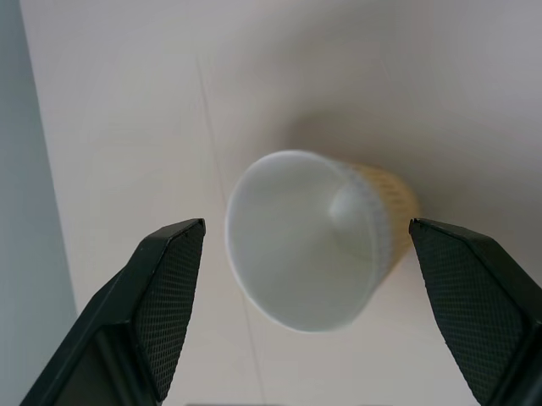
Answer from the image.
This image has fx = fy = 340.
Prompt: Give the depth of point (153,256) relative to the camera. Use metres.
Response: Somewhere near 0.070 metres.

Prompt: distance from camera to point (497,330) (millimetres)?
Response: Around 66 millimetres.

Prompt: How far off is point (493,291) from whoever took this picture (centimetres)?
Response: Its depth is about 6.7 centimetres.

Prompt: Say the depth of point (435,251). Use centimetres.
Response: It's 8.9 centimetres away.

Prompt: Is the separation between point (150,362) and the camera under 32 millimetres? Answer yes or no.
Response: No

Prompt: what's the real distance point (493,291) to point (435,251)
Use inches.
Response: Approximately 0.9 inches.

